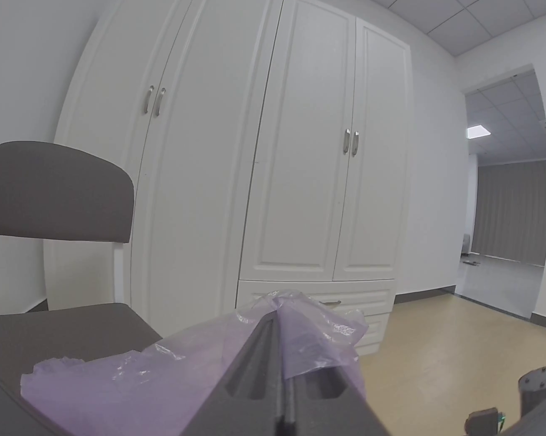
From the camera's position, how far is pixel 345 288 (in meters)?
0.91

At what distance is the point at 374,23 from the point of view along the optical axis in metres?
1.43

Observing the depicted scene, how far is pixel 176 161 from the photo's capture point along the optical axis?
706 mm

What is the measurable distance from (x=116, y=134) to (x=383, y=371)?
1535mm

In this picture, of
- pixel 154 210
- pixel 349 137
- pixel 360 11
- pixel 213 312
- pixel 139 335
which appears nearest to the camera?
pixel 139 335

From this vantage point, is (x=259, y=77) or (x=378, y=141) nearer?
(x=259, y=77)

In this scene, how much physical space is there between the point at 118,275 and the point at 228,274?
38.1 cm

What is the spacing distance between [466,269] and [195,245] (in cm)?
484.6

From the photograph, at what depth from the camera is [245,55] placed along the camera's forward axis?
0.72m

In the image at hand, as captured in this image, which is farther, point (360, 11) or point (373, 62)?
point (360, 11)

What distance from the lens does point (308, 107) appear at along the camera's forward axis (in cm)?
80.3

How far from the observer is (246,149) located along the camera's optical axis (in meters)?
0.76

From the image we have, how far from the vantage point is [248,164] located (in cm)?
76.8

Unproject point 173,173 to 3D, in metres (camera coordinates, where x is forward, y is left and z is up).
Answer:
(0.708, 0.348, 0.152)

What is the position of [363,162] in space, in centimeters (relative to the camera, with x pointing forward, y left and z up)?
(88.8, -40.0, 24.5)

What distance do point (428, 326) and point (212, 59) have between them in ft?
6.78

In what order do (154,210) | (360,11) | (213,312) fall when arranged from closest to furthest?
(154,210)
(213,312)
(360,11)

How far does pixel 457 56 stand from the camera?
170.2 centimetres

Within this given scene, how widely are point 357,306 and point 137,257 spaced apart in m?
0.93

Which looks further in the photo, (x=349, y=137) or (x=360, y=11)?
(x=360, y=11)

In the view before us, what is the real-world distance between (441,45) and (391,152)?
235.9cm

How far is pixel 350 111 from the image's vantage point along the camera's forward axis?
33.47 inches

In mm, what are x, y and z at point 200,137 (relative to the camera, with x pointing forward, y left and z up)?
(718, 260, 285)
